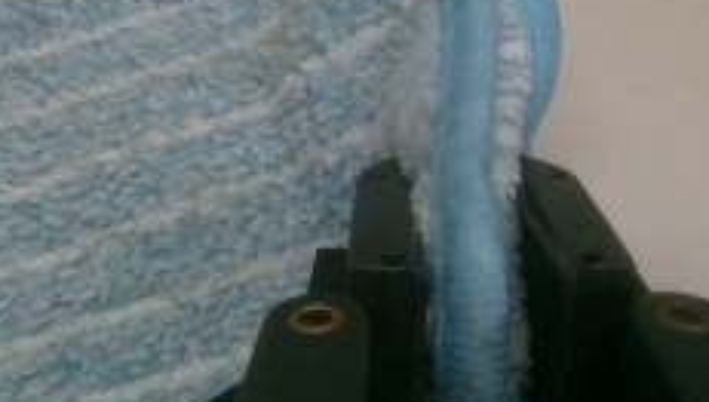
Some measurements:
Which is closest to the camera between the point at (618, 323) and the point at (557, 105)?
point at (618, 323)

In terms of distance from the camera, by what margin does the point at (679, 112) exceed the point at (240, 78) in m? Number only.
0.05

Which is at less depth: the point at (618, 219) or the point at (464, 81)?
point at (464, 81)

